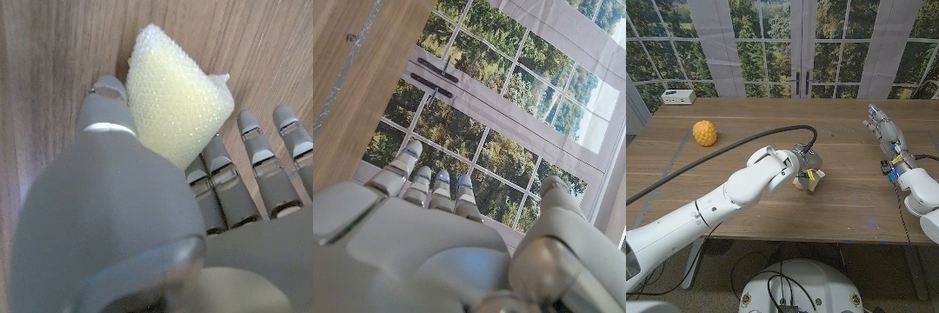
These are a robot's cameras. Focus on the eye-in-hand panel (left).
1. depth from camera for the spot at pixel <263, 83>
~8.3 in
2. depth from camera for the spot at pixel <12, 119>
~6.3 in
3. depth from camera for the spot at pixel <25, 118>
~6.3 in
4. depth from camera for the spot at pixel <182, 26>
~6.2 in
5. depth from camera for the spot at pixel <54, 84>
~6.1 in
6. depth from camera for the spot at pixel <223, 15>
~6.3 in
